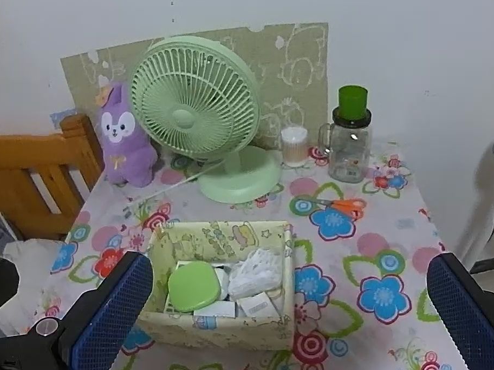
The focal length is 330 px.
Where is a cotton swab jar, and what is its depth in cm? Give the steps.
Pixel: (294, 145)
Endpoints: (293, 125), (295, 166)
Apparent span = sqrt((295 - 293)**2 + (166 - 125)**2) = 41 px
Actual span ~ 8.7 cm
Depth = focal length * actual span / apparent span = 330 * 8.7 / 41 = 70.0 cm
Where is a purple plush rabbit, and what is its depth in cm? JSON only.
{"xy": [127, 137], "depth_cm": 62.6}
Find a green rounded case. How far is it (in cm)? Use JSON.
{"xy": [194, 286], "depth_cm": 42.4}
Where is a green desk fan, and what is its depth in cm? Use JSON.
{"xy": [197, 110], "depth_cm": 45.8}
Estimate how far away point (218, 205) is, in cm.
62.2
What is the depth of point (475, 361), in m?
0.067
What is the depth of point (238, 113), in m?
0.472
